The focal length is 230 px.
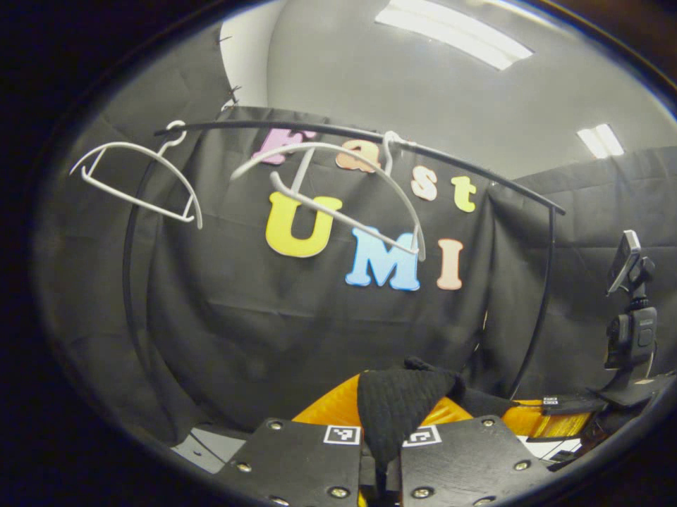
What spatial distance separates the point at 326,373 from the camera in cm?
82.2

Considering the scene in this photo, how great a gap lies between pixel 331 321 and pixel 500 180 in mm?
795

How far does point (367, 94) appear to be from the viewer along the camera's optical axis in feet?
5.946

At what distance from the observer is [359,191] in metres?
1.045

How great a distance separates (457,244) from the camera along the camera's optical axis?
1024 millimetres

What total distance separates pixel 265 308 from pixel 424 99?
242.1 cm

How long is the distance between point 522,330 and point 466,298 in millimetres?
380

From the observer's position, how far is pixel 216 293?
811mm

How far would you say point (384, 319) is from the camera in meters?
0.914

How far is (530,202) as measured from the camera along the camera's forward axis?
0.959m

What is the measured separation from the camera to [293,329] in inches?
33.13

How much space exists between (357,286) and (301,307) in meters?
0.251

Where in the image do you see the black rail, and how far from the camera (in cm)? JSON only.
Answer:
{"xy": [472, 168], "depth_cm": 34.2}

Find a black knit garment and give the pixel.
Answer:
(395, 401)

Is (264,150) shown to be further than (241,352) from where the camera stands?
Yes

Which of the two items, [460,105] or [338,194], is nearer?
[338,194]

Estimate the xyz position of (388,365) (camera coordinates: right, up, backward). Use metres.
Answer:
(0.199, -0.569, -0.872)

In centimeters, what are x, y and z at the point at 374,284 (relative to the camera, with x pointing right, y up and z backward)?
(14.9, -15.2, -94.0)
